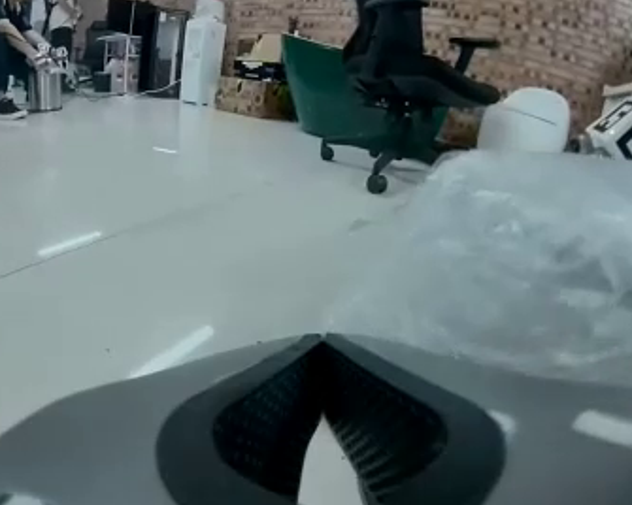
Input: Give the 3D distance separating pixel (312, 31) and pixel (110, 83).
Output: 9.2 feet or so.
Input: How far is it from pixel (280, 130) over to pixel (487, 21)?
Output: Looks like 5.4 feet.
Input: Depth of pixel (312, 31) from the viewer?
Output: 6.4 feet or so.
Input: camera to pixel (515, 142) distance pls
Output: Looks like 3.7 feet.
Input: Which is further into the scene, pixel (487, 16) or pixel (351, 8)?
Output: Pixel (351, 8) is further away.
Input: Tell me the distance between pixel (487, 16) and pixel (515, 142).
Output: 3.6 feet or so.
